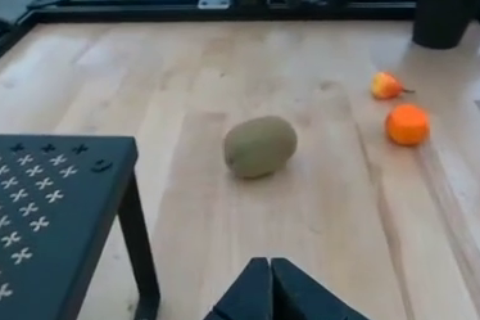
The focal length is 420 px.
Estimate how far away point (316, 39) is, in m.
0.610
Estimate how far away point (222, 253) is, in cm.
31.9
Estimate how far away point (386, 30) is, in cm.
62.8
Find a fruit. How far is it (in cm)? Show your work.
Location: (261, 147)
Opposite edges: (225, 158), (296, 134)
Size in pixels = sqrt((296 - 225)**2 + (158 - 134)**2) = 75 px
Real size ~ 6.9 cm
Distance = focal length * real size / size in pixels = 420 * 6.9 / 75 = 38.6 cm
